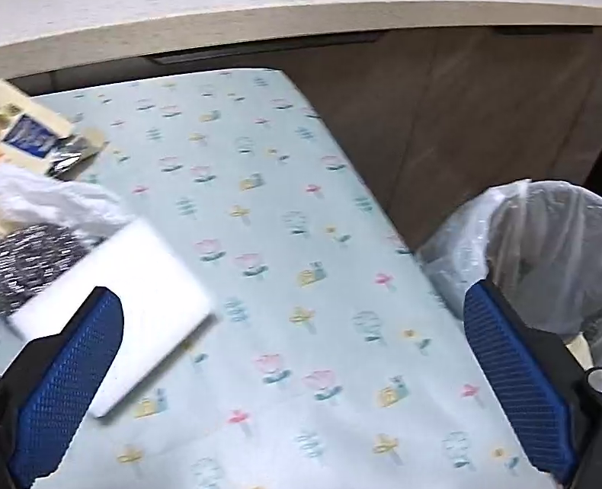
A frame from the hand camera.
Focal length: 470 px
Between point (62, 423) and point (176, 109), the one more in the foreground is point (62, 423).
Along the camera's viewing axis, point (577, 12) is 64.7cm out.
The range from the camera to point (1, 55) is 37.1cm.
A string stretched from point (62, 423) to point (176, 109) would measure 38.9cm.
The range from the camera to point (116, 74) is 45.0cm.
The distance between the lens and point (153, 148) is 38.6cm.
